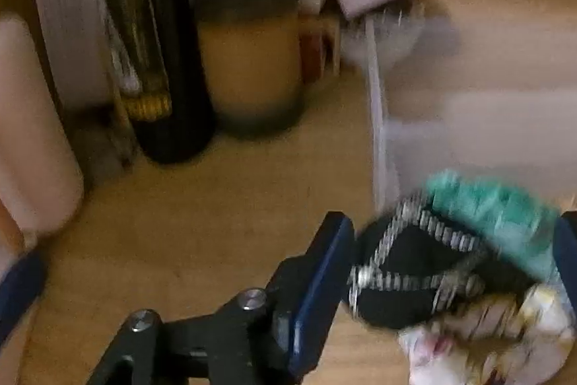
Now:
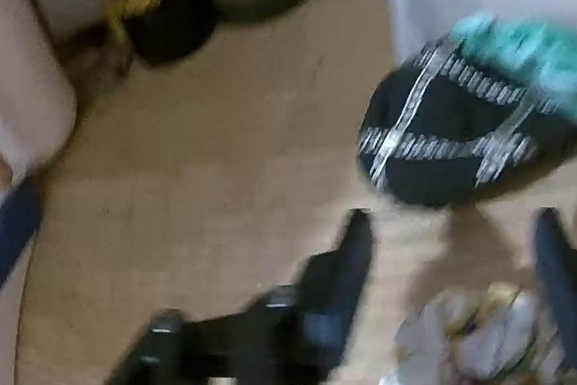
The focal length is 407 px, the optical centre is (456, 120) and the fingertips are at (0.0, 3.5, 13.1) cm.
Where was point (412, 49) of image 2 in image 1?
[389, 196]
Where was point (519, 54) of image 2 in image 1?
[478, 208]
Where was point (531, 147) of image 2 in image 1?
[477, 284]
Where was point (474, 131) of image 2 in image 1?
[434, 269]
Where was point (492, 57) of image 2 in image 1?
[456, 210]
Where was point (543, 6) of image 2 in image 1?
[513, 154]
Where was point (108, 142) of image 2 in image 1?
[112, 228]
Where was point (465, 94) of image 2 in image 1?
[432, 240]
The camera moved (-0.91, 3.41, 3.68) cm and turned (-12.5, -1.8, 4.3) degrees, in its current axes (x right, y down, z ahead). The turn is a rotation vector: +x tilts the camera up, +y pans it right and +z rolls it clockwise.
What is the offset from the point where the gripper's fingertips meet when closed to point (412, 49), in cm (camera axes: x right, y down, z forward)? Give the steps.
In image 1: (389, 196)
Lens distortion: small
Corrected for the turn = (389, 196) rotated by (12.5, 1.8, -4.3) degrees = (406, 110)
Shift in y = 110 - 49 = 61 px
Pixels from centre = 110 - 120 = -10 px
Depth = (focal length * move down - pixels from centre * move ahead) / shift = (407 * 3.41 - (-10) * 3.68) / 61 = (1387.87 - (-36.8)) / 61 = 1424.67 / 61 = 23.4 cm
Right of the camera = (x - centre x) * depth / focal length = (412 - 456) * 23.4 / 407 = -2.5 cm
Down from the camera = (y - centre y) * depth / focal length = (49 - 120) * 23.4 / 407 = -4.1 cm
Offset = (right, down, depth) - fingertips = (-2.5, -4.1, 23.4) - (0.0, 3.5, 13.1) = (-2.5, -7.6, 10.3) cm
Would closing now pinch that exact spot? no
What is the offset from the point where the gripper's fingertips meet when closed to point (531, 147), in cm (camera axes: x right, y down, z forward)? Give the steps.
In image 1: (477, 284)
Lens distortion: too large to triangulate
Estimated depth: about 16.0 cm
Right of the camera = (x - centre x) * depth / focal length = (531 - 456) * 16.0 / 407 = 2.9 cm
Down from the camera = (y - centre y) * depth / focal length = (147 - 120) * 16.0 / 407 = 1.1 cm
Offset = (right, down, depth) - fingertips = (2.9, 1.1, 16.0) - (0.0, 3.5, 13.1) = (2.9, -2.4, 2.9) cm
Would closing now pinch that exact spot? no
